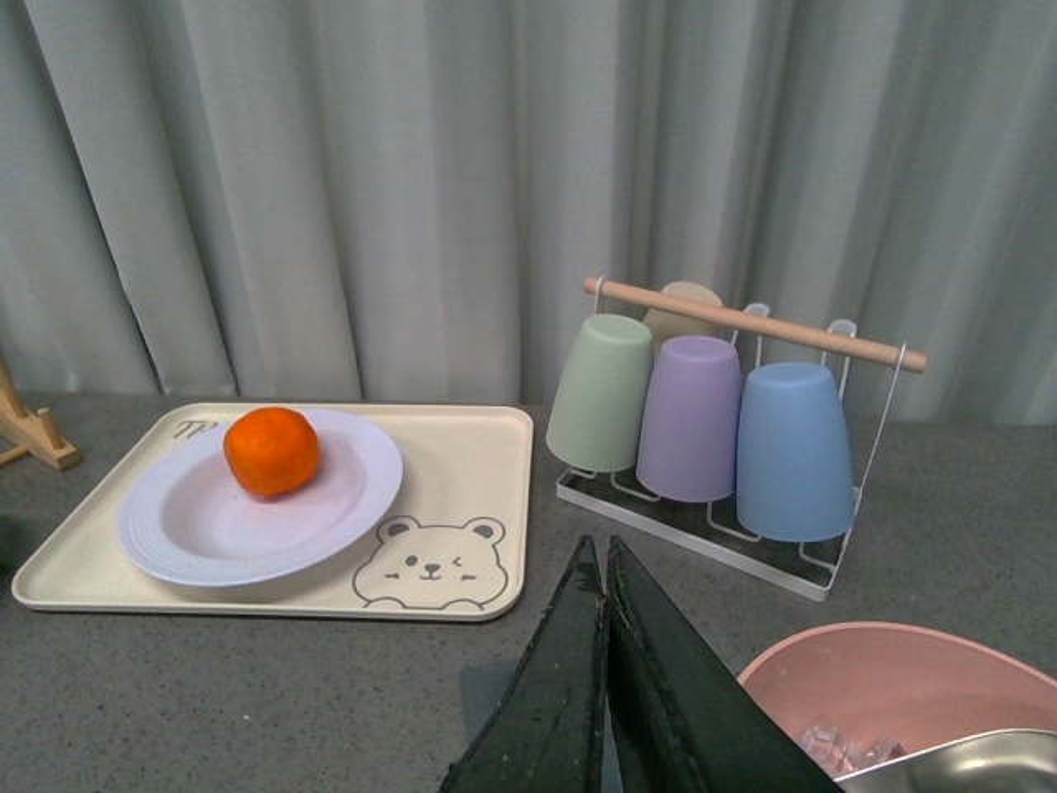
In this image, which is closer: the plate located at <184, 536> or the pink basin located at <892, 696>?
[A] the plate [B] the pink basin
B
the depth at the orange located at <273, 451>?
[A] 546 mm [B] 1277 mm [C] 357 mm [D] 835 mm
A
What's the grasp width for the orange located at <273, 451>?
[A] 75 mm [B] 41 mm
A
